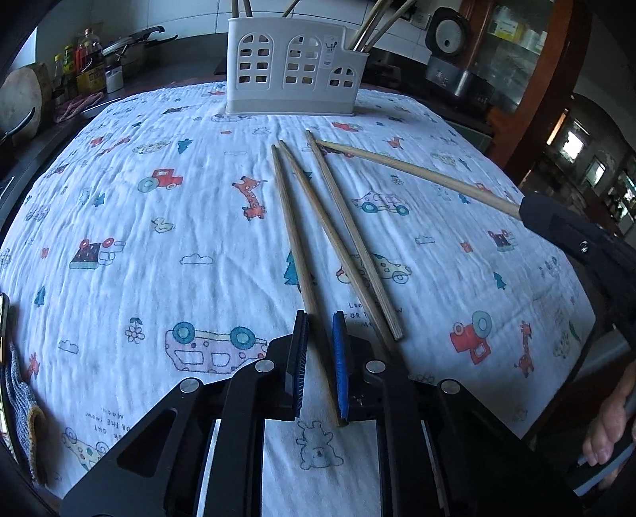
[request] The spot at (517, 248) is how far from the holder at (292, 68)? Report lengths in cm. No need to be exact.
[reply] 35 centimeters.
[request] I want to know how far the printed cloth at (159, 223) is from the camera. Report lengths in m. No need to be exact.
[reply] 0.15 meters.
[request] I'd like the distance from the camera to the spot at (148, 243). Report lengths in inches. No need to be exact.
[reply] 5 inches.
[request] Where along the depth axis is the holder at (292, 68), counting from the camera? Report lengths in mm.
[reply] 245 millimeters.
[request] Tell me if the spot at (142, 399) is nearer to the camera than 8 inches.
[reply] Yes.
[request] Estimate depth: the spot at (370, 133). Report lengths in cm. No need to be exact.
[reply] 29 centimeters.
